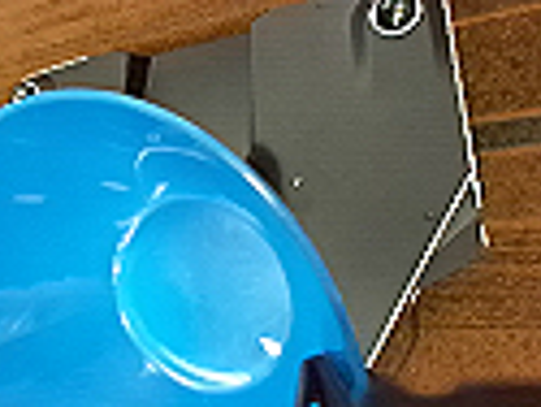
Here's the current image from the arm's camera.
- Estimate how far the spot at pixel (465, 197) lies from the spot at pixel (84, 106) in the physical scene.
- Straight line: 344 mm.
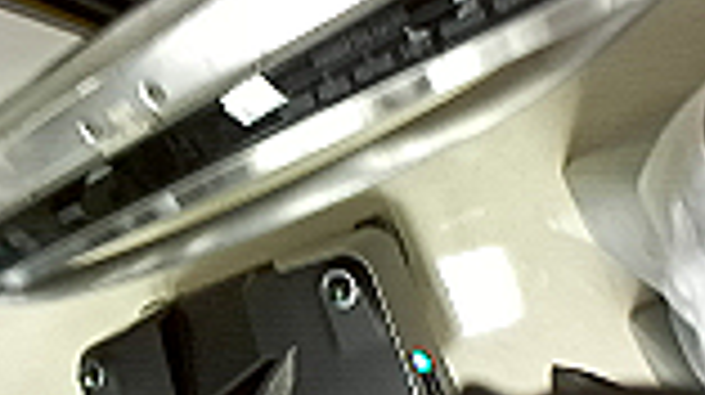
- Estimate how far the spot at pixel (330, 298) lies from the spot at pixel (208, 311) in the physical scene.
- Straight line: 275 mm.
